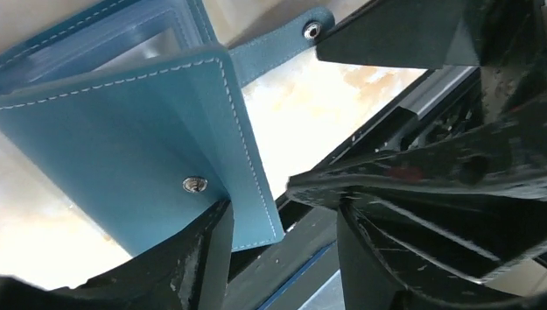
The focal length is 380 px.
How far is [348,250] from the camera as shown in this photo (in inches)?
4.44

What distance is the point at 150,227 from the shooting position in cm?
15.2

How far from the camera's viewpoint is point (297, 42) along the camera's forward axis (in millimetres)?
184

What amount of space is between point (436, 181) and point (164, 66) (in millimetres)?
79

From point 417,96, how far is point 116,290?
11.04 inches

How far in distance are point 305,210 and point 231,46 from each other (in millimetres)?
150

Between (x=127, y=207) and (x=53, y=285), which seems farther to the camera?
(x=53, y=285)

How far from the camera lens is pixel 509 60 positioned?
0.146m

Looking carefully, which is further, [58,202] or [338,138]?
[338,138]

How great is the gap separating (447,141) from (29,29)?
0.129 metres

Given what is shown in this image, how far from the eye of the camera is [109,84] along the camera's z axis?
0.103 metres

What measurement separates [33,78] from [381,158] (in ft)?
0.362

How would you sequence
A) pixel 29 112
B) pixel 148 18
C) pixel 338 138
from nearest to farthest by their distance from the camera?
pixel 29 112 → pixel 148 18 → pixel 338 138

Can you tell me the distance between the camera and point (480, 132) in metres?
0.096

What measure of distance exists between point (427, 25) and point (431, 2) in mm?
12

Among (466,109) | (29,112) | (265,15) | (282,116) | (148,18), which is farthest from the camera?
(466,109)

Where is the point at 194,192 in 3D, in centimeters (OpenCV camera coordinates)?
(-2.9, 1.4, 14.0)

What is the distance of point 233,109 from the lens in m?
0.115

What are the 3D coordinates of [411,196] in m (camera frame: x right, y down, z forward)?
(0.046, 0.014, 0.125)

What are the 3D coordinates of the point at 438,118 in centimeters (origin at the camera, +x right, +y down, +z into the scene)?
(14.4, -3.1, 32.5)

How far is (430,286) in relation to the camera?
0.069 meters

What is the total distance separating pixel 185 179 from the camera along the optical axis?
5.28 inches
